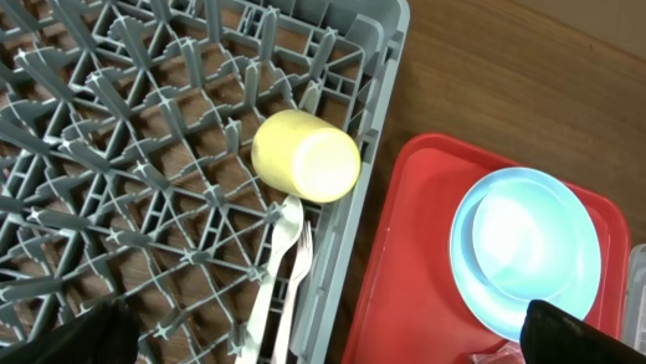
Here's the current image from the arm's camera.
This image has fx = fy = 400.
Query: I want to know how far the surface at 550,311 is from the camera.
Result: 8.4 centimeters
Query: Along the viewing direction, how far away is the rack located at 118,139?
Result: 36.7 centimeters
Query: Report the depth value at the surface at 162,139.
Result: 36.9 centimeters
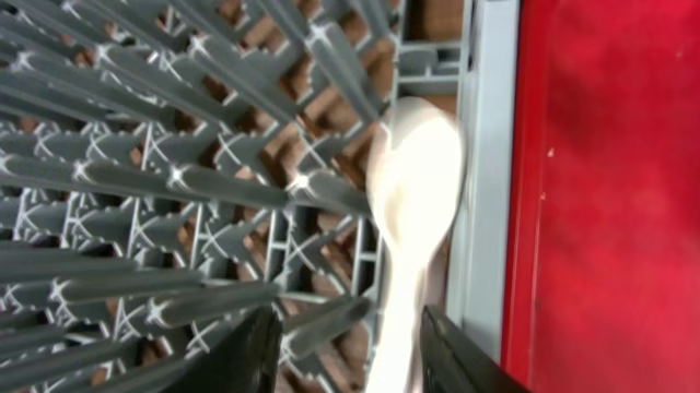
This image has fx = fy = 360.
Query: I want to know how far the white spoon located at 416,186 is from the camera.
Result: 12.5 centimeters
Query: Along the viewing direction, how far away is the surface at 166,32?
Result: 22.4 centimeters
Query: Report the depth value at the surface at 244,366.
Result: 6.8 centimeters
